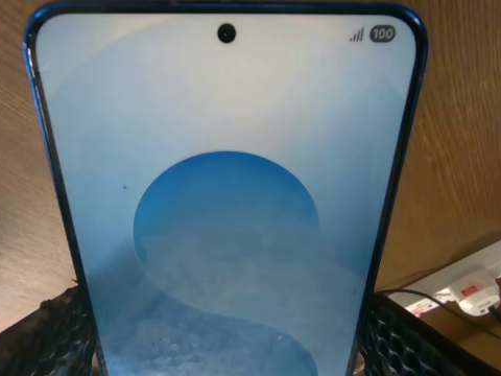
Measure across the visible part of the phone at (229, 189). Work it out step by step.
Physical size ≈ 7.4 cm
Edges: (56, 189), (395, 189)
Size in pixels = 395 − 56 = 339 px
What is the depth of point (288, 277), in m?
0.085
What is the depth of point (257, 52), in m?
0.063
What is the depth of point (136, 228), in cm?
7.8
